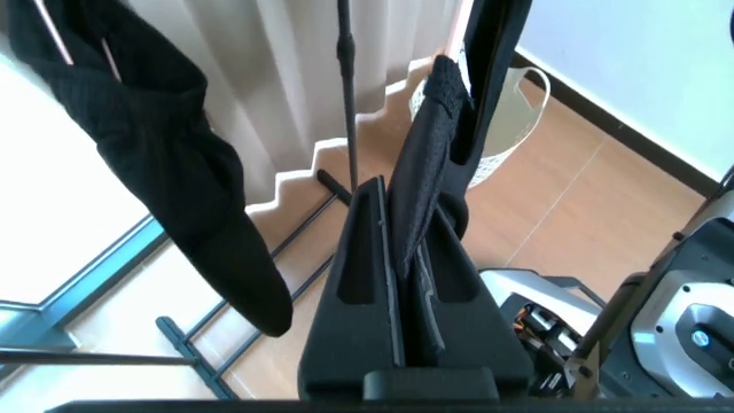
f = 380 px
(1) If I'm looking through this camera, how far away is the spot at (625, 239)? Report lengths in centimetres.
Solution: 132.6 cm
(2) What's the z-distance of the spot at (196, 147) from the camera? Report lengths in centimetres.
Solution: 39.9 cm
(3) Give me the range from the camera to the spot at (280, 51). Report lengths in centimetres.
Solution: 88.5 cm
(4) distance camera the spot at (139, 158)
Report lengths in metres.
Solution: 0.312 m
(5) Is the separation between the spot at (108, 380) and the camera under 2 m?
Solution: yes
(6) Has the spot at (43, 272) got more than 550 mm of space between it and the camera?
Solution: yes
